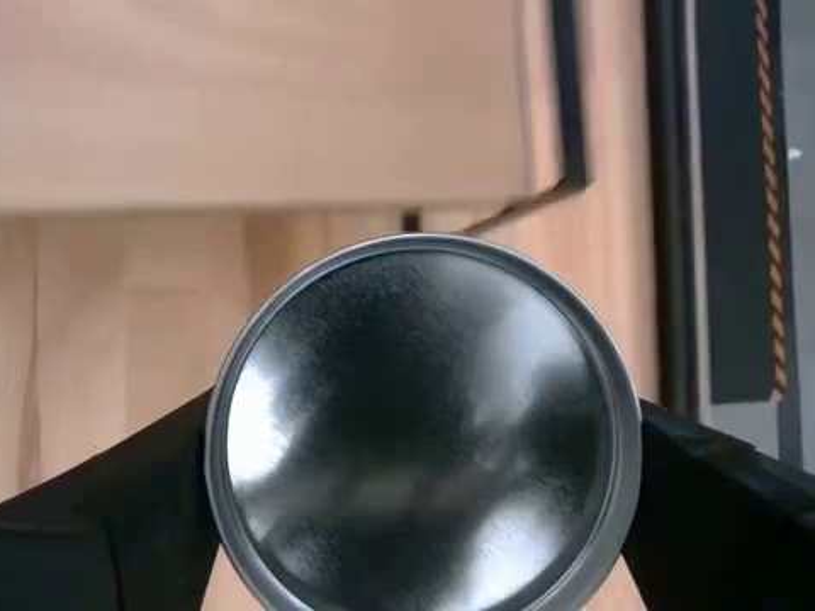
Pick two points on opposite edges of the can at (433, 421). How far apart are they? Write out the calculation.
Physical size ≈ 6.8 cm
Endpoints: (207, 423), (638, 420)
Size in the image = √((638 - 207)² + (423 - 420)²) = 431 px
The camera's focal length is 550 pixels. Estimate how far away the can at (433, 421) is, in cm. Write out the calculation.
Depth = focal length · physical size / size in the image = 550 · 6.8 / 431 = 8.7 cm
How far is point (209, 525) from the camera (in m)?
0.086
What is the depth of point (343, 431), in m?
0.088
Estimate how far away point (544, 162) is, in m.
0.205
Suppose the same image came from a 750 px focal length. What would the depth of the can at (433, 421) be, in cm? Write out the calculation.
Depth = focal length · physical size / size in the image = 750 · 6.8 / 431 = 11.8 cm
